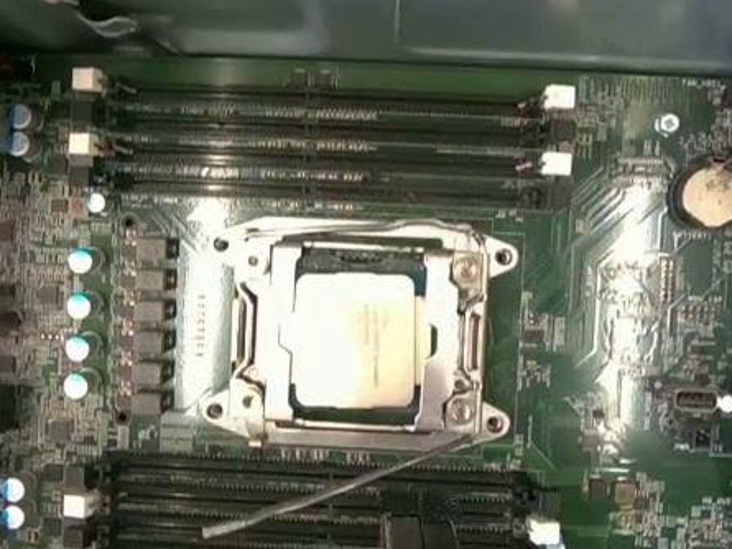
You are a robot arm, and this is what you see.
**Question:** Point to the small flat square cpu.
**Answer:** (356, 341)

**Question:** Can you tell how far the surface at (73, 229) is from the camera, in centimetres? Answer in a sentence.
**Answer:** The surface at (73, 229) sits about 22.7 cm away.

**Question:** Depth of the surface at (433, 451) from the viewer, in centimetres? Tell me briefly.
**Answer:** Somewhere near 22.2 cm.

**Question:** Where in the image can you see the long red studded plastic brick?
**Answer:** I can't see the long red studded plastic brick here.

**Question:** Taking 50 cm as the threshold, is the dark square metal-framed socket seen at (240, 411) beyond it from the camera?
**Answer:** no

